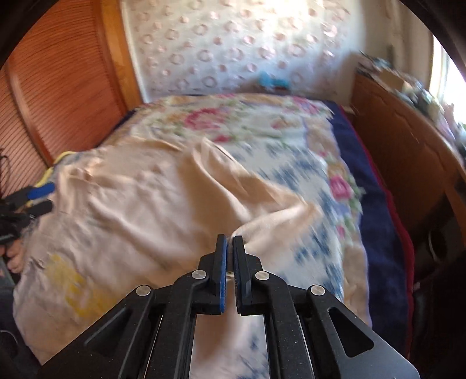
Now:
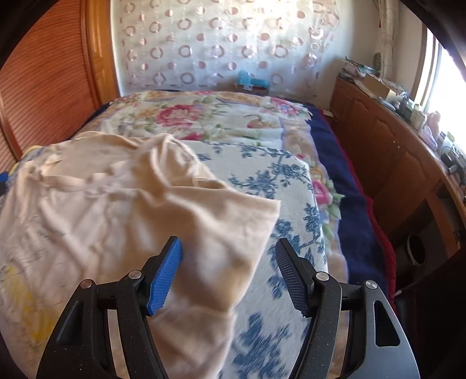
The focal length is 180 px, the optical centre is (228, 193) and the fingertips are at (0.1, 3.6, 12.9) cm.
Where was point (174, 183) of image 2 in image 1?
[218, 181]
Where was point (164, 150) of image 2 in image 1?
[204, 152]
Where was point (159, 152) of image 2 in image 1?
[200, 154]
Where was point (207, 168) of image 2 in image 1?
[241, 167]
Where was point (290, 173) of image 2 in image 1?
[312, 170]
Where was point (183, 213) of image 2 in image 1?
[225, 207]
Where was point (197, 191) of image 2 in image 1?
[237, 188]
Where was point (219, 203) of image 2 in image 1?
[256, 199]
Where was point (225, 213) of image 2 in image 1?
[262, 208]
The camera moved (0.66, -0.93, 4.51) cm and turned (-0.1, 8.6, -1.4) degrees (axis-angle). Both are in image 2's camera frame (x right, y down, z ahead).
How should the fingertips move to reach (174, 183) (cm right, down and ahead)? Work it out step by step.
In image 1: (218, 181)
Lens distortion: small
Without the rotation = (218, 181) rotated by (0.1, -8.6, 1.4) degrees = (191, 180)
Parallax in x = 191 - 174 = 17 px
Pixels from centre = 191 - 228 = -37 px
Depth = (focal length * move right - pixels from centre * move ahead) / parallax = (180 * 0.66 - (-37) * 4.51) / 17 = (118.8 - (-166.87)) / 17 = 285.67 / 17 = 16.8 cm
Right of the camera = (x - centre x) * depth / focal length = (174 - 228) * 16.8 / 180 = -5.0 cm
Down from the camera = (y - centre y) * depth / focal length = (183 - 193) * 16.8 / 180 = -0.9 cm
From the fingertips = (right, down, depth) - fingertips = (-5.0, -0.9, 16.8) - (0.1, 3.6, 12.9) = (-5.1, -4.5, 3.9) cm
Between the fingers? no
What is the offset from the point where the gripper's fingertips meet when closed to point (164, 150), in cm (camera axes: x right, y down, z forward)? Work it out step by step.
In image 1: (204, 152)
Lens distortion: too large to triangulate
Estimated depth: about 20.0 cm
Right of the camera: about -7.5 cm
Down from the camera: about -5.1 cm
From the fingertips = (right, down, depth) - fingertips = (-7.5, -5.1, 20.0) - (0.1, 3.6, 12.9) = (-7.6, -8.7, 7.1) cm
Between the fingers? no
